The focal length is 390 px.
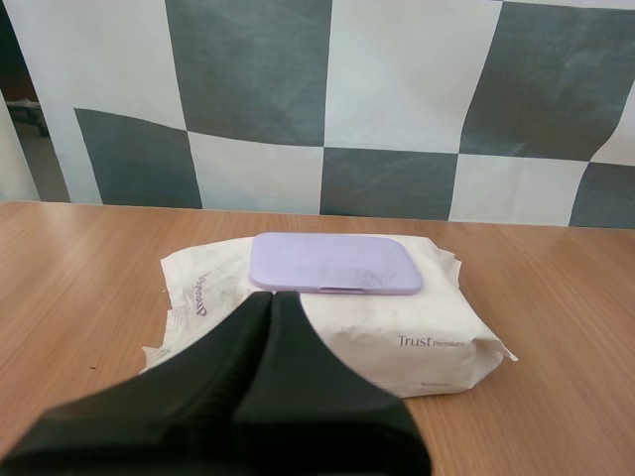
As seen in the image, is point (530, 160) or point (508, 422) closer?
point (508, 422)

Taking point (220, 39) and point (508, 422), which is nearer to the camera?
point (508, 422)

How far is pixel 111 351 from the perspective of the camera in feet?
0.88

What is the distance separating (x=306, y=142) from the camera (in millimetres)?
428

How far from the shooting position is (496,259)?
1.330 ft

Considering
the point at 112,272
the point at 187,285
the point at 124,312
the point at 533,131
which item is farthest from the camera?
the point at 533,131

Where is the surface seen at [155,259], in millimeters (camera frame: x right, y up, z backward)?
(-160, -22, -364)

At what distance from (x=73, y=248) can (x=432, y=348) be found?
34.0cm

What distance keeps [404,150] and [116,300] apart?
32.4 centimetres

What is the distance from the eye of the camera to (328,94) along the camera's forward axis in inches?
15.99

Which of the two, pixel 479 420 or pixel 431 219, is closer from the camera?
pixel 479 420

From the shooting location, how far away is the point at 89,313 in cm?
29.8

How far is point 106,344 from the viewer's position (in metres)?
0.27

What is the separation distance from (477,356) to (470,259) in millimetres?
180

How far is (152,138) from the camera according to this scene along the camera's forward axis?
1.429ft

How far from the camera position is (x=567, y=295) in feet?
1.19

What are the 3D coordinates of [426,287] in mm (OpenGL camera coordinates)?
(65, -33, -249)

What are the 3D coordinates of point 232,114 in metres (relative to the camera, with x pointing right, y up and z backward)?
(-0.099, 0.132, -0.416)

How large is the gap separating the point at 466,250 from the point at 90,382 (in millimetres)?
358

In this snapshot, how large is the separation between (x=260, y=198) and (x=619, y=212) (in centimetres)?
44.1

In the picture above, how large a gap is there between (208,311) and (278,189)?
23.2 centimetres

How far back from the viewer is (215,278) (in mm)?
265

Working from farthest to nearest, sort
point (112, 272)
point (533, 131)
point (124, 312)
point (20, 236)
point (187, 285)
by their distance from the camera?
point (533, 131), point (20, 236), point (112, 272), point (124, 312), point (187, 285)
